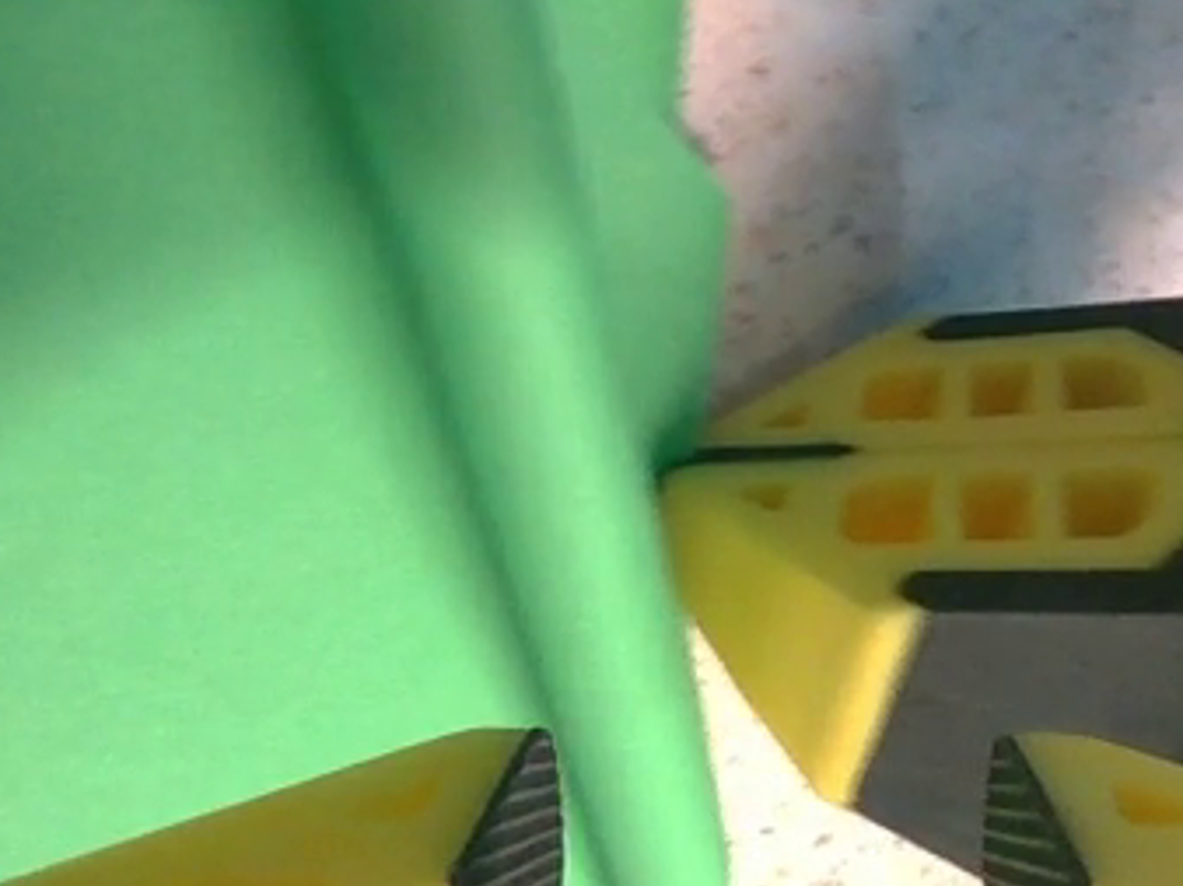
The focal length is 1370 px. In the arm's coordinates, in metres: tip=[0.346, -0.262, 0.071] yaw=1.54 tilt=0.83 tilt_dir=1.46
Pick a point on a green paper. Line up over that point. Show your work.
Green paper: at (71, 523)
Going straight down, the gripper lands at: (317, 447)
Offset right in the image: about -0.021 m
Offset up in the image: about 0.004 m
Image right, in the arm's axes = (cos(yaw), sin(yaw)) = (cos(1.54), sin(1.54)) = (0.031, 1.000)
Image up, in the arm's axes = (-sin(yaw), cos(yaw)) = (-1.000, 0.031)
Move = offset right * image right + offset up * image up = -0.021 * (0.031, 1.000) + 0.004 * (-1.000, 0.031) = (-0.005, -0.021) m
Target = tip + move = (0.346, -0.262) + (-0.005, -0.021) = (0.341, -0.283) m
Distance to move = sqrt((-0.005)^2 + (-0.021)^2) = 0.022 m
Lined up already (within 0.02 m)? 0.022 >= 0.02, so no
